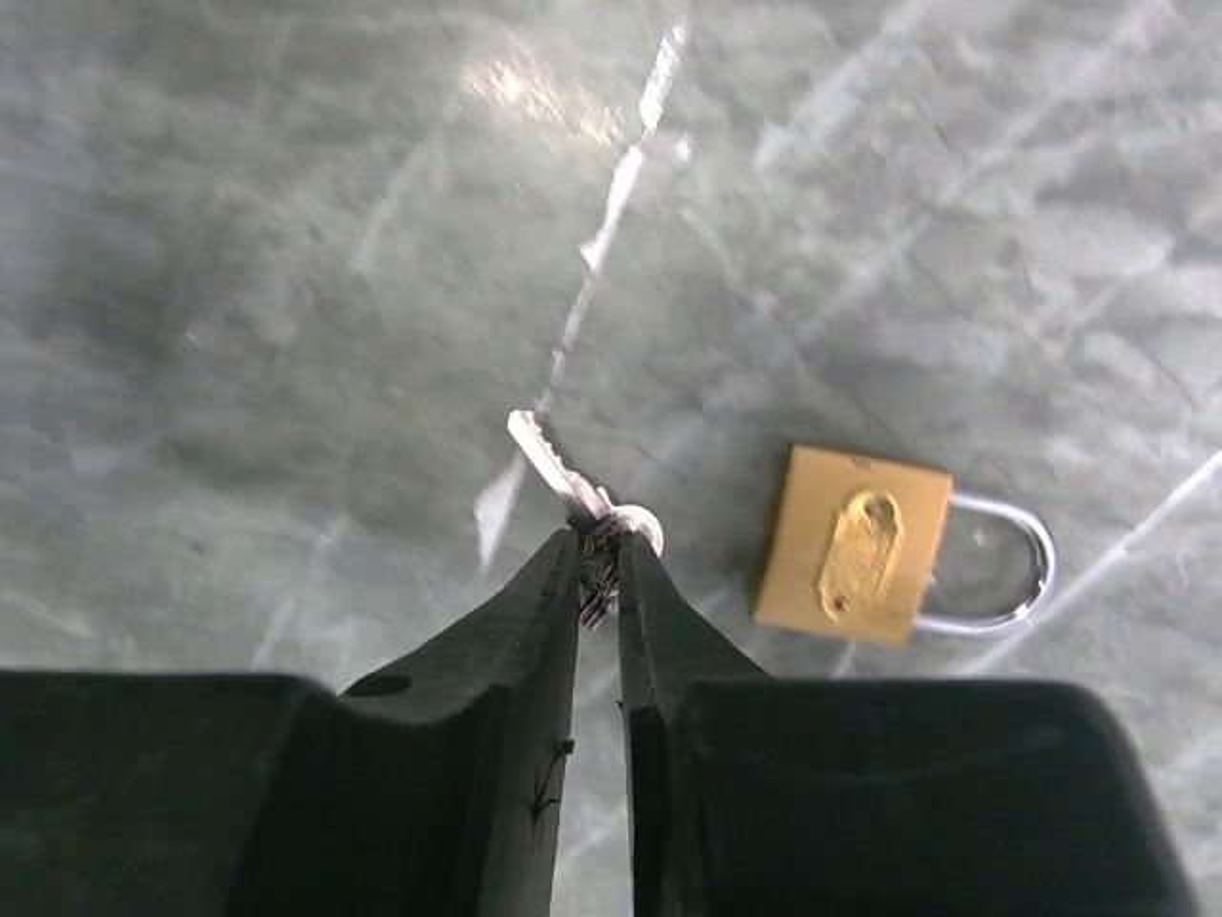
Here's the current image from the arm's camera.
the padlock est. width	35 mm
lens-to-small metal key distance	153 mm
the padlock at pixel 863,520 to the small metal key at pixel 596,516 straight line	52 mm
